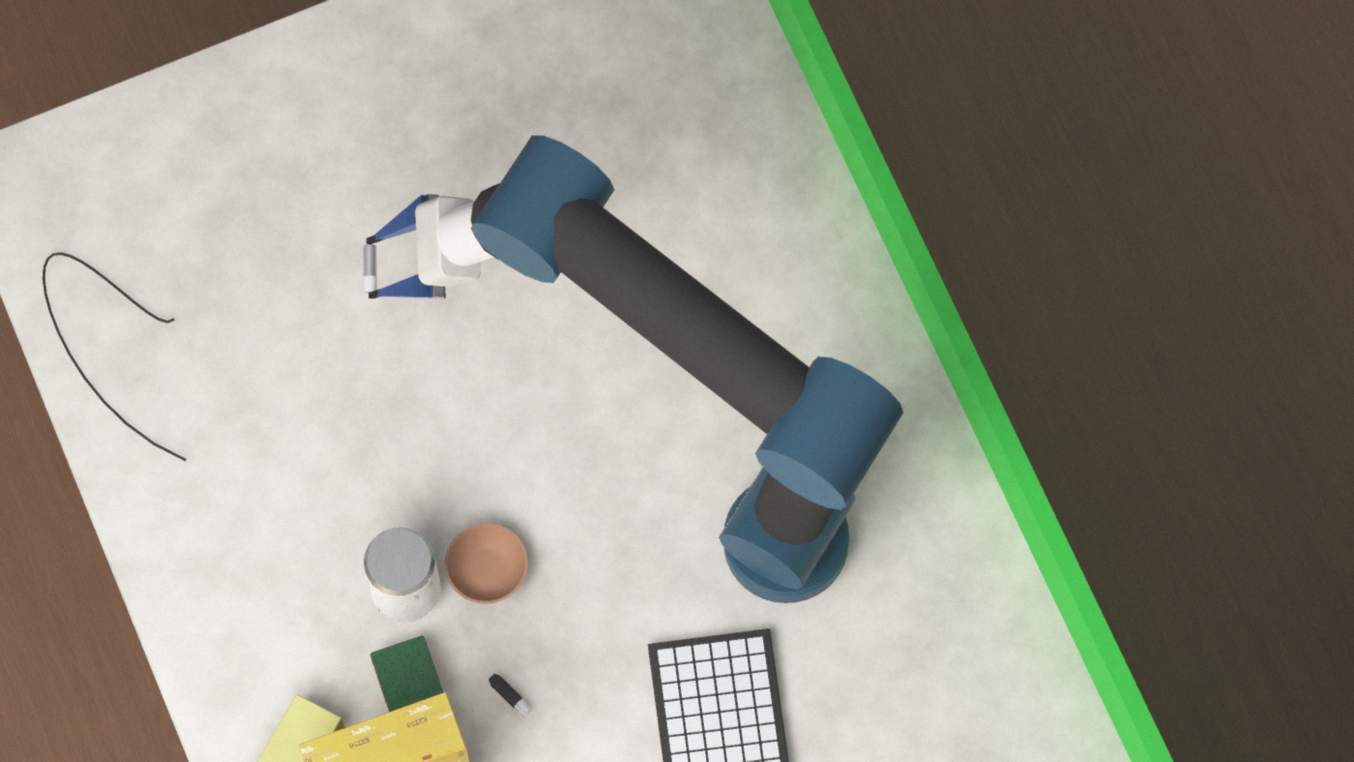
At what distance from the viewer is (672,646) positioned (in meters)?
4.52

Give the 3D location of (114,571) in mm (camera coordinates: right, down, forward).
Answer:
(-597, 203, 4566)

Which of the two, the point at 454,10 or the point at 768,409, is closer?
the point at 768,409

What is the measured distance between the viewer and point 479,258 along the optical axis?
4368 millimetres

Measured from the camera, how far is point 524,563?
4540 mm

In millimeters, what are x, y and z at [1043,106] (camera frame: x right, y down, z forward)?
(466, -349, 5475)

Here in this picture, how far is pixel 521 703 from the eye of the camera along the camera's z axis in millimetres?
4504

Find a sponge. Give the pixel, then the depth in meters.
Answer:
(406, 673), 4.491 meters

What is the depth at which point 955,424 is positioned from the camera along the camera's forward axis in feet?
15.13

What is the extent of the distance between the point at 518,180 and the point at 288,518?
54.1cm

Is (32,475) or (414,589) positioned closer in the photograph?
(414,589)

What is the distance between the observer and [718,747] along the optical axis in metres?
4.49

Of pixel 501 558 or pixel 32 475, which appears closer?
pixel 501 558

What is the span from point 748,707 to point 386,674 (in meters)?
0.38

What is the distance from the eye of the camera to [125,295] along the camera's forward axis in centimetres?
466.3

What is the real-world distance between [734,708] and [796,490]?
409 millimetres

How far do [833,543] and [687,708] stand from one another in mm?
233

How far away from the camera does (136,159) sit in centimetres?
471.7
